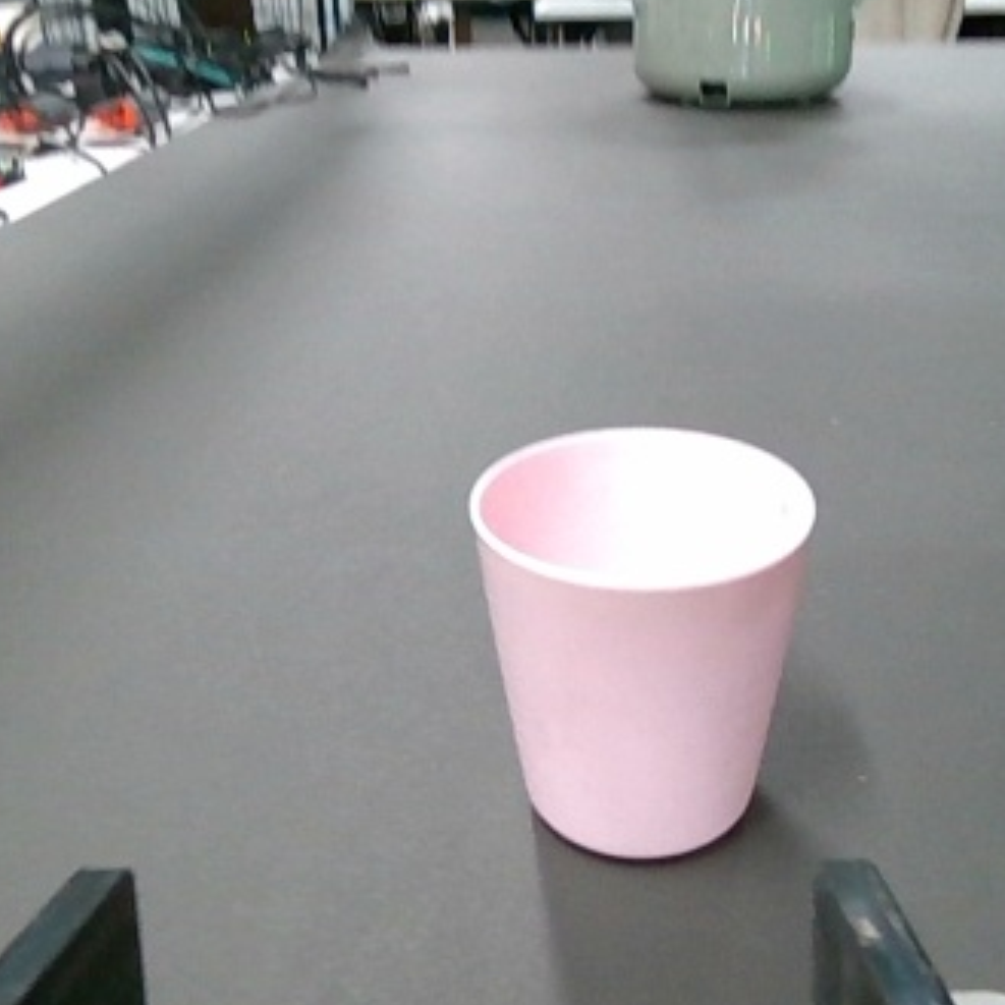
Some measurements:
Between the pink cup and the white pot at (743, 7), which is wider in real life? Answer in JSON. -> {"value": "white pot"}
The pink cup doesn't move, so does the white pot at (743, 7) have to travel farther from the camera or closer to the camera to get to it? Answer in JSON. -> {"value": "closer"}
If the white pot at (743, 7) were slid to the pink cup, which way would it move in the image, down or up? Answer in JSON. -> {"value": "down"}
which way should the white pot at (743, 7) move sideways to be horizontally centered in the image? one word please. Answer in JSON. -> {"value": "left"}
